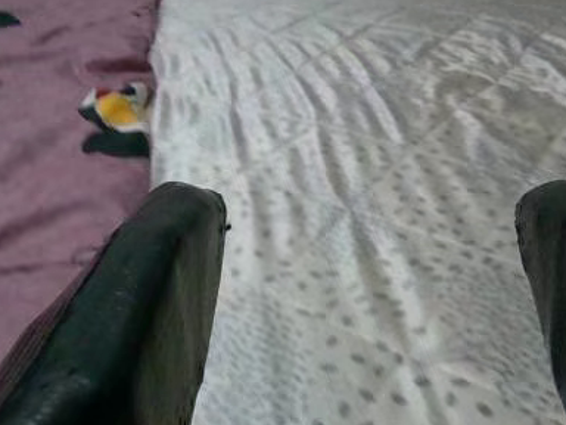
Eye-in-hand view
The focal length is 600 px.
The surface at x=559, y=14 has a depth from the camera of 78.4 cm.
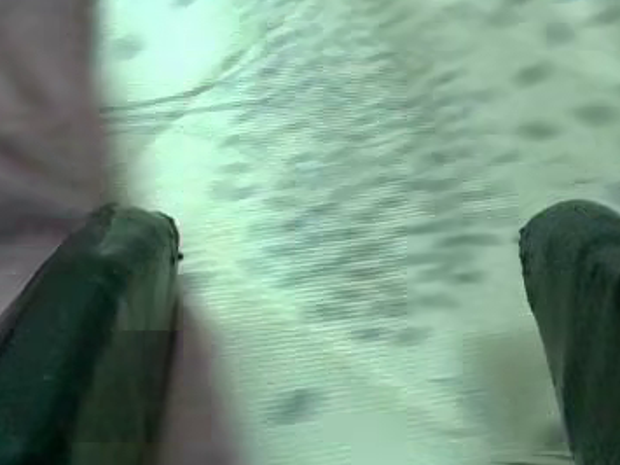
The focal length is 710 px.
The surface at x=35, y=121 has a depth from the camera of 14.3 cm.
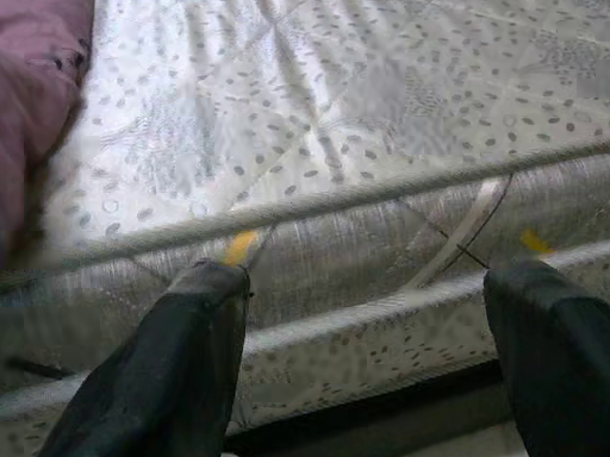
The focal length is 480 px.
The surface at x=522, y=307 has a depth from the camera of 8.2 cm.
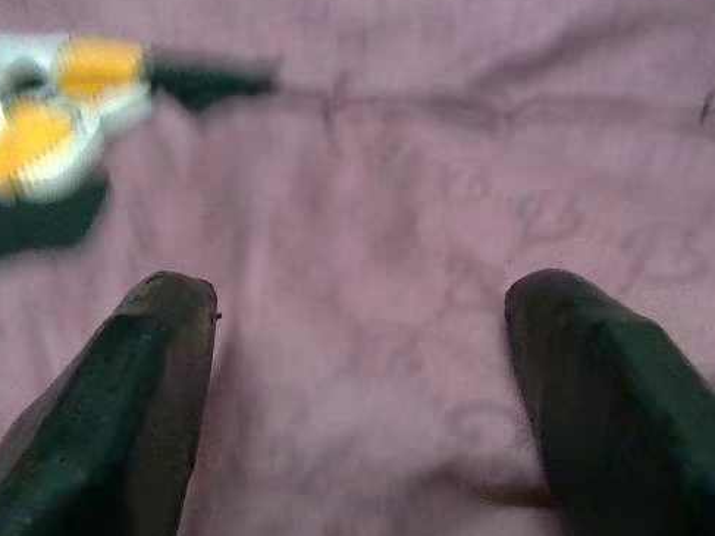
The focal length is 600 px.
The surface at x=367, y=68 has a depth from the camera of 20.0 cm.
